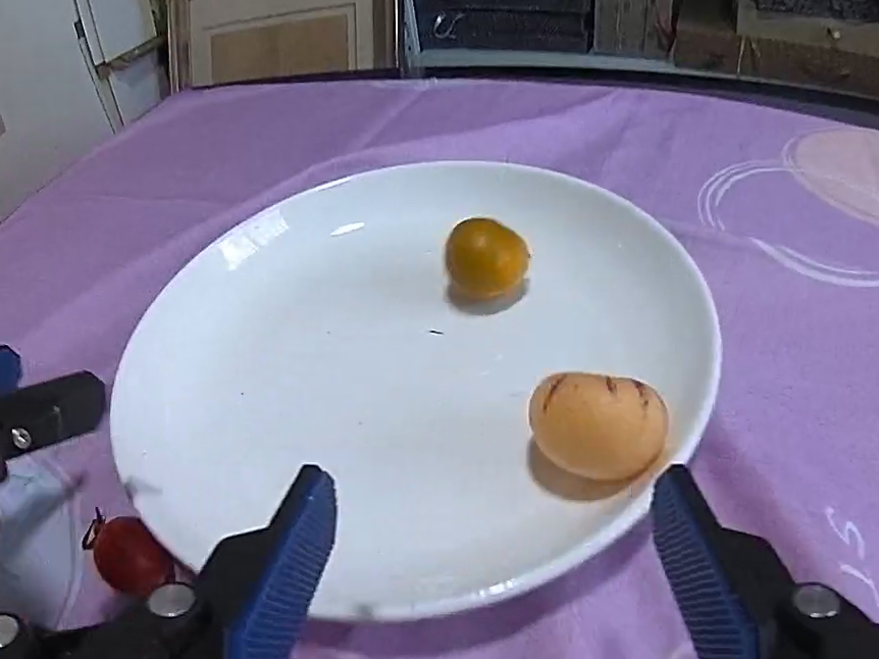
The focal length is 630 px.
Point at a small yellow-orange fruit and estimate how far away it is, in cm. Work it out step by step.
Pixel: (487, 260)
Edge pixels: (445, 259), (528, 259)
Apparent span = 528 − 445 = 83 px
True span ≈ 3.8 cm
Distance from the camera = focal length × true span ÷ apparent span = 630 × 3.8 ÷ 83 = 28.8 cm
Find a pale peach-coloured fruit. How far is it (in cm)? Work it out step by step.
Pixel: (597, 423)
Edge pixels: (529, 419), (667, 435)
Apparent span = √((667 − 529)² + (435 − 419)²) = 139 px
True span ≈ 4.5 cm
Distance from the camera = focal length × true span ÷ apparent span = 630 × 4.5 ÷ 139 = 20.4 cm
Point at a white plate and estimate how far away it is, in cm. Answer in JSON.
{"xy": [258, 386], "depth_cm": 27.0}
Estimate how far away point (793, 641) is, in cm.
6.5
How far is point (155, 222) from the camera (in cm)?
41.6
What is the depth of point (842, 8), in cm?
94.6
